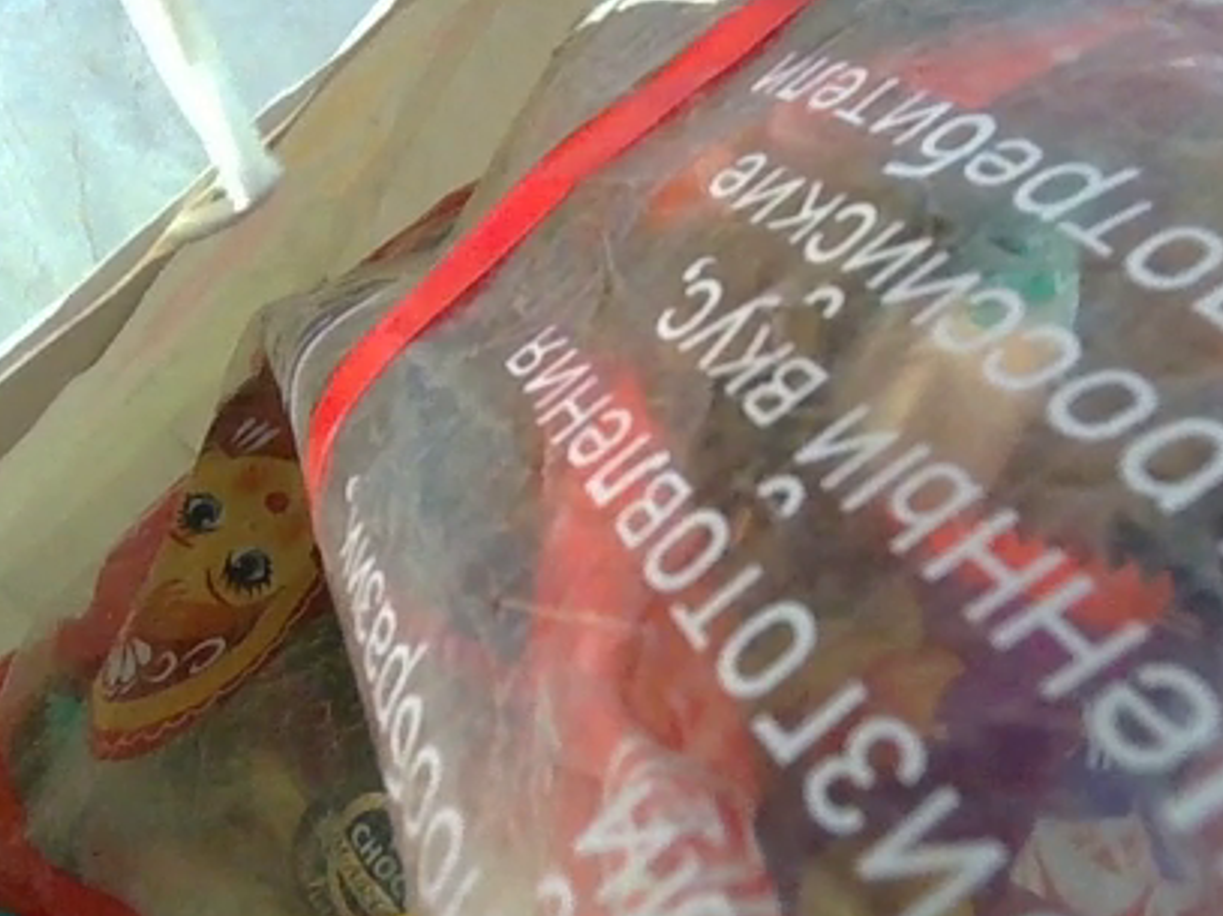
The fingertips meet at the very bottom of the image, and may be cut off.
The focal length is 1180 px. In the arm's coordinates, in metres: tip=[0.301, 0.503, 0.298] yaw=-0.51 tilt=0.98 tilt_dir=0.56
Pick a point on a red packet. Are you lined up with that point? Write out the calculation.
Red packet: at (1050, 494)
Spot straight below the gripper: (723, 911)
Offset right in the image ≈ -0.010 m (measured in the arm's xy plane; from this camera angle, the point appears right of the landing spot)
Offset up in the image ≈ 0.020 m
Image right, in the arm's axes = (cos(yaw), sin(yaw)) = (cos(-0.51), sin(-0.51)) = (0.873, -0.488)
Image up, in the arm's axes = (-sin(yaw), cos(yaw)) = (0.488, 0.873)
Move = offset right × image right + offset up × image up = -0.010 × (0.873, -0.488) + 0.020 × (0.488, 0.873) = (0.001, 0.022) m
Goal = tip + move = (0.301, 0.503) + (0.001, 0.022) = (0.302, 0.525) m
Distance to move = √(0.001² + 0.022²) = 0.022 m
Lined up (within 0.02 m)? 0.022 ≥ 0.02, so no
